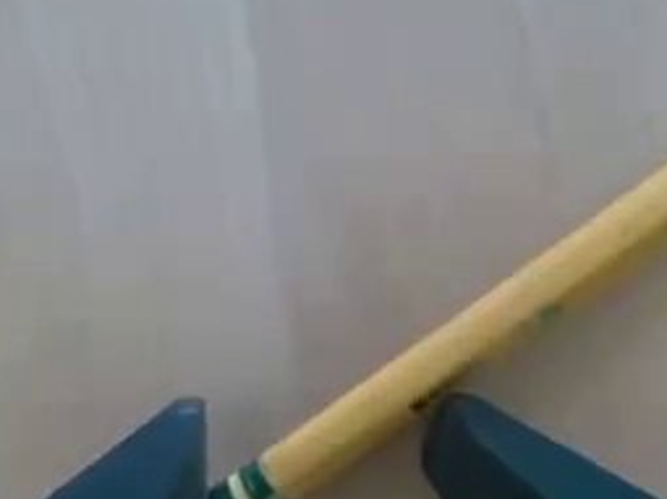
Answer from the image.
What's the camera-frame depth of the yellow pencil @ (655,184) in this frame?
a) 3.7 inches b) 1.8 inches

a)

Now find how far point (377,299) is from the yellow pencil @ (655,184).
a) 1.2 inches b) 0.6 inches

a)

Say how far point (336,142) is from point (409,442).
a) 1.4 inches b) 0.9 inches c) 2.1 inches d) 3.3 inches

a)

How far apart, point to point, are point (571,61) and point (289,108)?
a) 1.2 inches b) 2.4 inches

a)

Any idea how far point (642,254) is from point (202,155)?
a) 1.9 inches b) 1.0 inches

a)

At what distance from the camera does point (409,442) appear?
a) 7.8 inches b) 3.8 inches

b)

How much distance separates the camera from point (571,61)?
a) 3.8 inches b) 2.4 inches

a)

